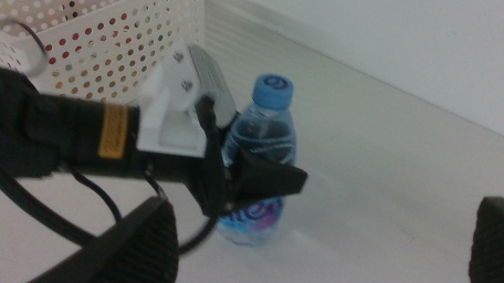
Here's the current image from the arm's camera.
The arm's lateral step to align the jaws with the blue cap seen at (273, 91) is 29mm to the left.
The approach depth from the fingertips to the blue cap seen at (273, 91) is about 260mm.
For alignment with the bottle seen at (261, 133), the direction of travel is left.
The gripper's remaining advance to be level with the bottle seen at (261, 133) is 260mm.
